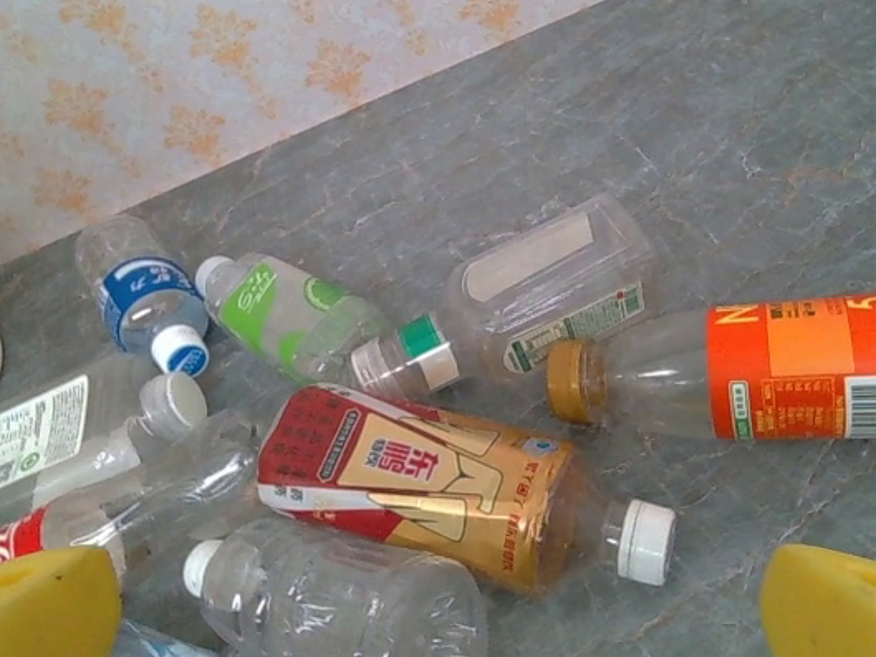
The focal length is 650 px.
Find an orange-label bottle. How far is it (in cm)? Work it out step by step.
Location: (837, 366)
Edge pixels: (817, 300), (824, 436)
Apparent size = sqrt((824 - 817)**2 + (436 - 300)**2) = 136 px
Real size ~ 5.4 cm
Distance from the camera = focal length * real size / apparent size = 650 * 5.4 / 136 = 25.8 cm
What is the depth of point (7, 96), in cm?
52.8
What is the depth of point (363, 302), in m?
0.36
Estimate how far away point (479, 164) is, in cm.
47.2
